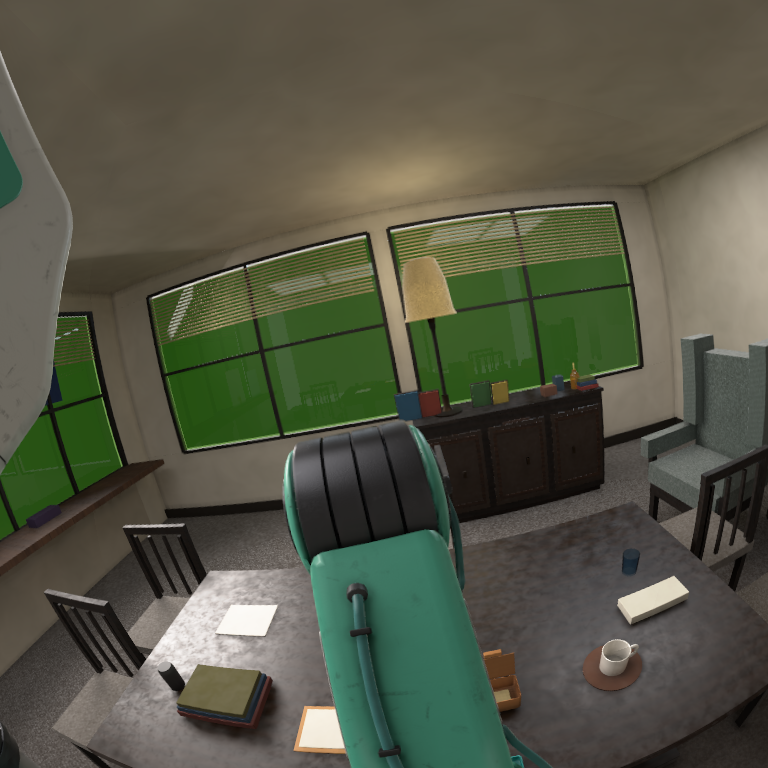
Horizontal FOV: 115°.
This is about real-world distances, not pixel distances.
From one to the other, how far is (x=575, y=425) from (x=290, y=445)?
290.2cm

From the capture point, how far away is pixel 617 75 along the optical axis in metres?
1.324

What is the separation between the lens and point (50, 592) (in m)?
1.123

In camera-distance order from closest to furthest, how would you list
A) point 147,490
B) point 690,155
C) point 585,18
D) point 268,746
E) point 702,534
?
point 268,746 → point 585,18 → point 702,534 → point 690,155 → point 147,490

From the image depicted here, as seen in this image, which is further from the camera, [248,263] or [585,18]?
[248,263]

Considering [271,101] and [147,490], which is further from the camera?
[147,490]

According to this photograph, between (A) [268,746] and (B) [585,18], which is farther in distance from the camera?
(B) [585,18]

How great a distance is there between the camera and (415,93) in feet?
5.172

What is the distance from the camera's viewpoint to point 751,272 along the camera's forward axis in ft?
7.152

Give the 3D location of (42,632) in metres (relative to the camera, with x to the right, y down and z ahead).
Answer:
(-2.977, 2.167, 1.858)

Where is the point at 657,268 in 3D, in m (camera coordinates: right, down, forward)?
(3.224, -1.361, 3.568)

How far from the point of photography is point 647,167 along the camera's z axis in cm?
279.8

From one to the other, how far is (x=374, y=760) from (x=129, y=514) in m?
4.746

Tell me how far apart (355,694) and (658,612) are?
133.5cm

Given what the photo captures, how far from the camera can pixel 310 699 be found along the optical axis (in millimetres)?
914

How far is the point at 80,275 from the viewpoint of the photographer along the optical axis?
2815 millimetres

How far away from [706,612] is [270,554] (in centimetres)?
333.3

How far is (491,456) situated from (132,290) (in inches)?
173.26

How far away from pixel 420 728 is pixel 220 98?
6.504 ft

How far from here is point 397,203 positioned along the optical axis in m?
3.527

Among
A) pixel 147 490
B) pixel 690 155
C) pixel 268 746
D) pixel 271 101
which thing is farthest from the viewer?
pixel 147 490

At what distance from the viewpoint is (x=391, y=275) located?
12.296ft

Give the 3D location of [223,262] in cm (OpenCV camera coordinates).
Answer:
(-175.3, -132.7, 378.7)
